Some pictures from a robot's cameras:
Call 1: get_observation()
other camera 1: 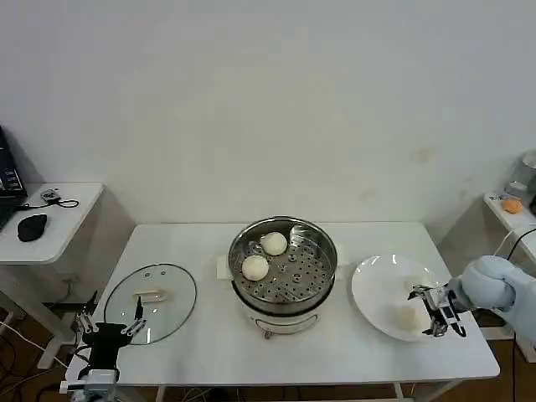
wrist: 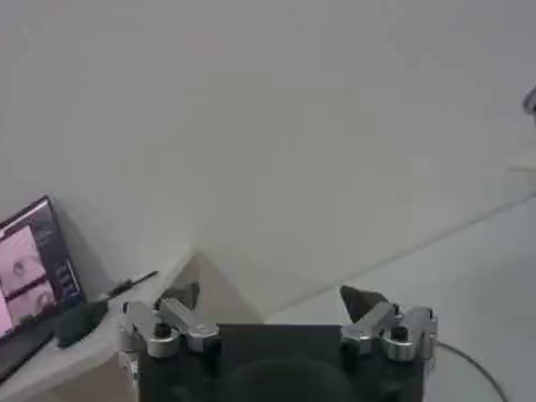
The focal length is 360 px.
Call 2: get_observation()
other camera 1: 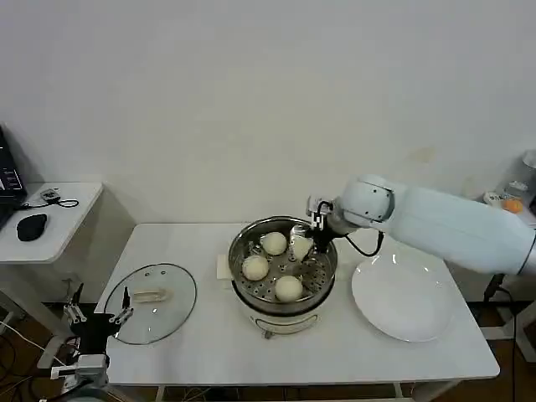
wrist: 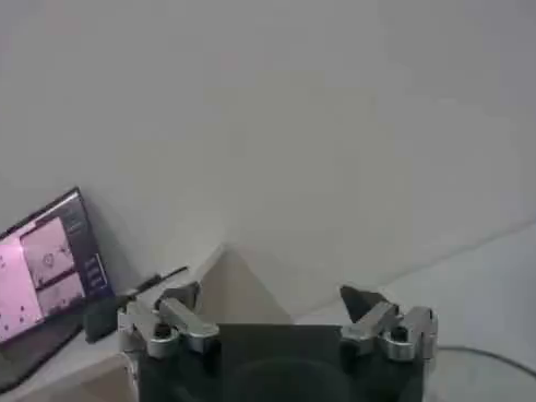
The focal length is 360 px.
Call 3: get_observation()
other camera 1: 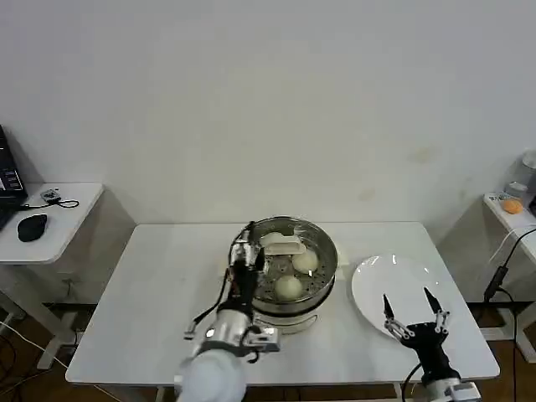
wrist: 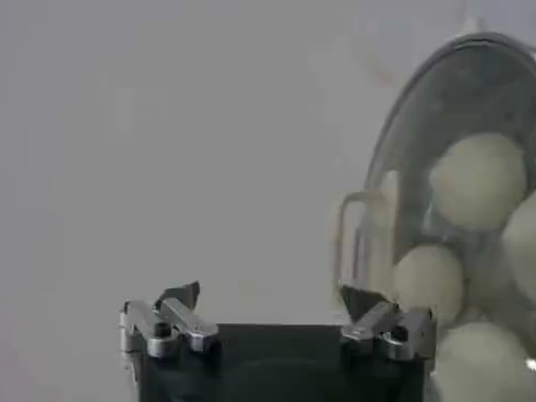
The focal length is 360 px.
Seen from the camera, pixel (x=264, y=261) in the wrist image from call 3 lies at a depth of 59.5 cm.
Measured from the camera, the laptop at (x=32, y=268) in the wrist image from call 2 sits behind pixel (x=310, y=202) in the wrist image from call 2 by 10.1 cm.
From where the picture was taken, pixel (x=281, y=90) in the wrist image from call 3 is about 60.2 cm away.
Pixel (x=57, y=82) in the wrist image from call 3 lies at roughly 56.7 cm from the camera.
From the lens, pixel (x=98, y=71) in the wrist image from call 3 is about 57.5 cm away.
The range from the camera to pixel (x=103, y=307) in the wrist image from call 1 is 56.9 cm.
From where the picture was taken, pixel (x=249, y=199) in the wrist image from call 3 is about 59.3 cm away.
